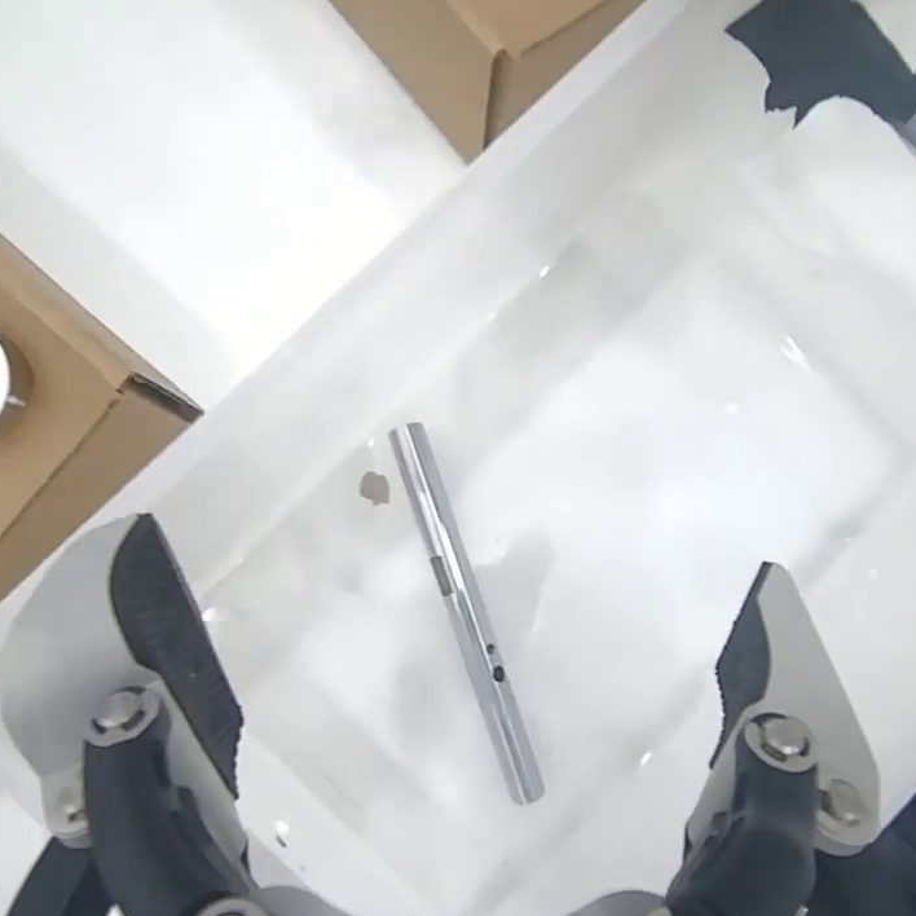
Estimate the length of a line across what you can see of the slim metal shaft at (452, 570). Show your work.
Real span ≈ 15.6 cm
Opposite edges: (404, 426), (531, 803)
Span in pixels = √((531 - 404)² + (803 - 426)²) = 398 px
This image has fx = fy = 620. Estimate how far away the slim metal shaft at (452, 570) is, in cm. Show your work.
Distance = focal length × real span / span in pixels = 620 × 15.6 / 398 = 24.3 cm
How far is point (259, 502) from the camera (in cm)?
23.3
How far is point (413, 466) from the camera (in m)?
0.240
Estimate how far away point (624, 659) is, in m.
0.248
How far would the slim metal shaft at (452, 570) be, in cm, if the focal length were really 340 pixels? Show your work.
Distance = focal length × real span / span in pixels = 340 × 15.6 / 398 = 13.3 cm
